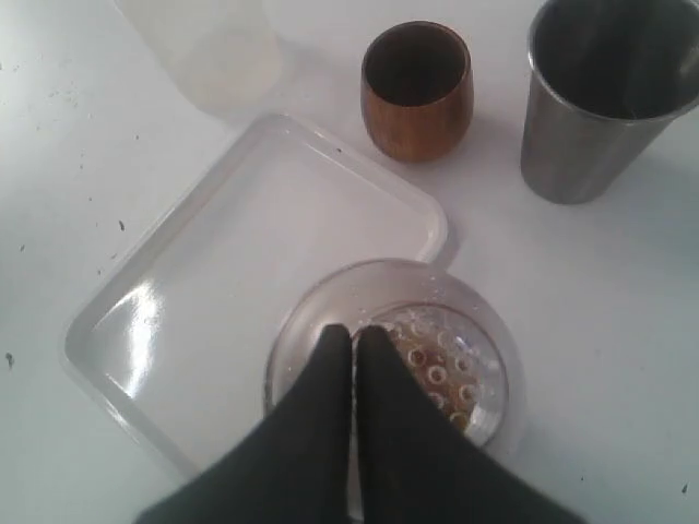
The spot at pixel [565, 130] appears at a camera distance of 29.1 cm.
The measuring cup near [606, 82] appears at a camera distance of 34.5 cm.
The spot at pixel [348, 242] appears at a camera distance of 38.0 cm.
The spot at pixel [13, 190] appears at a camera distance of 44.1 cm.
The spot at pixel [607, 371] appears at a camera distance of 33.3 cm.
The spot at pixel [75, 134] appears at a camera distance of 45.4 cm.
